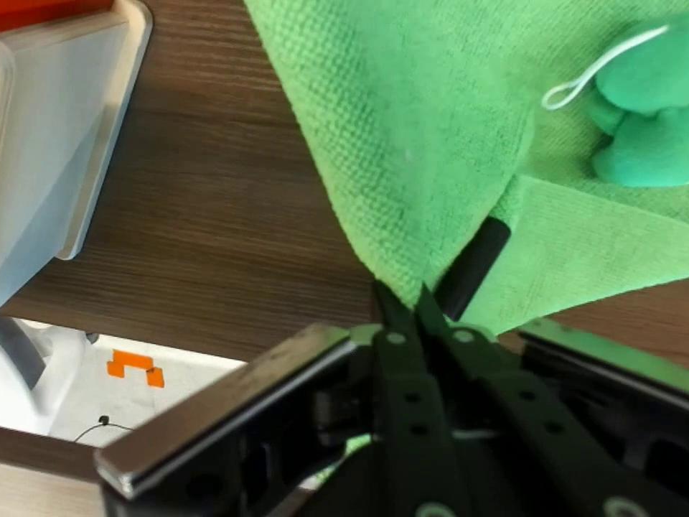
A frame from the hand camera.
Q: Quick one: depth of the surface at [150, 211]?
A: It's 29.3 centimetres away.
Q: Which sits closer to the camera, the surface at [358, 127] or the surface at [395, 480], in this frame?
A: The nearer one is the surface at [395, 480].
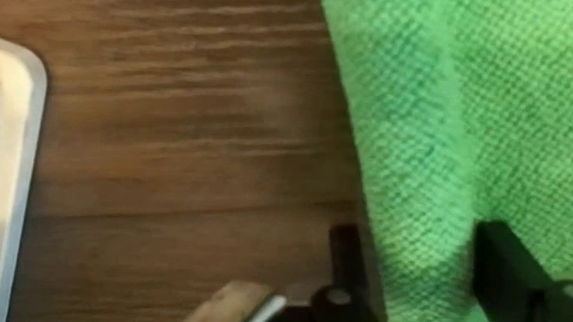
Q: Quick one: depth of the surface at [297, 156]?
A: It's 17.6 centimetres away.
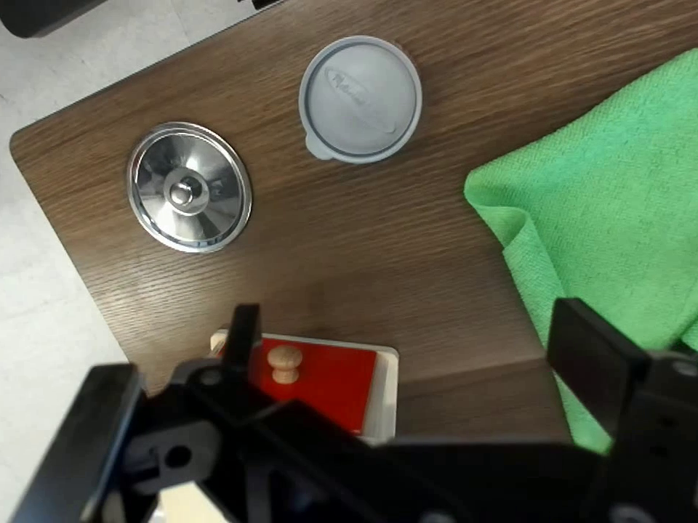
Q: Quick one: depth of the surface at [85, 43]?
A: It's 114.1 centimetres away.
